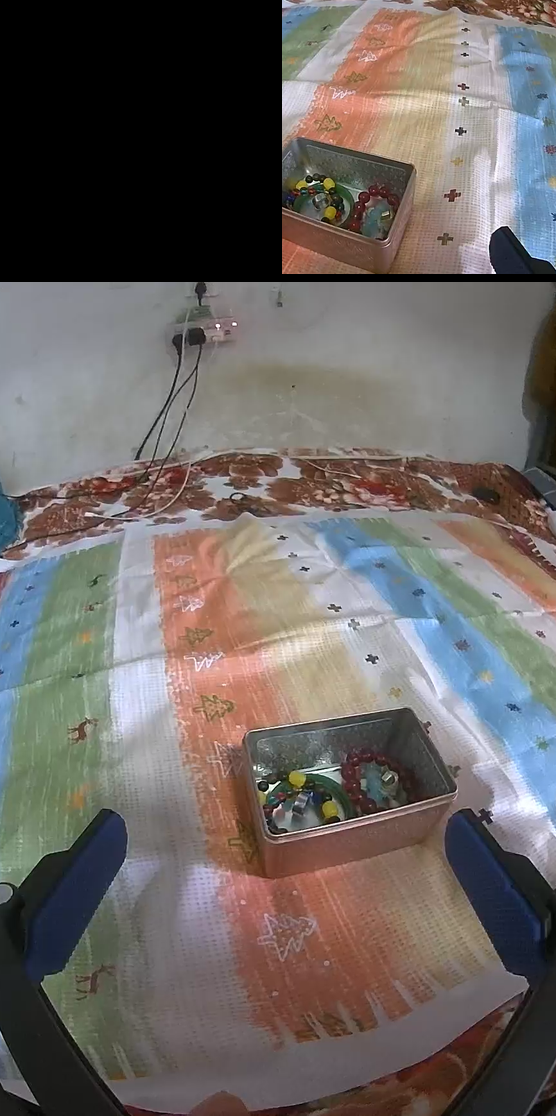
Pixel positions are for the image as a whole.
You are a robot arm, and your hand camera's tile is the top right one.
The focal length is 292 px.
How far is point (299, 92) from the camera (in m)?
0.455
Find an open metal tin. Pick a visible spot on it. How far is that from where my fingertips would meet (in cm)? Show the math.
Where the fingertips would meet: pixel (383, 235), depth ≈ 12.9 cm
Open metal tin: pixel (403, 205), depth ≈ 25.5 cm
Ahead = object depth − fingertip depth = 25.5 − 12.9 = 12.6 cm
Right of the fingertips ≈ 1.9 cm
Down from the fingertips ≈ 0.8 cm
Total distance = √(ahead² + right² + down²) = √(12.6² + 1.9² + 0.8²) = 12.8 cm
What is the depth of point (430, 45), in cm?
56.8
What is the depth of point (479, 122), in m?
0.400
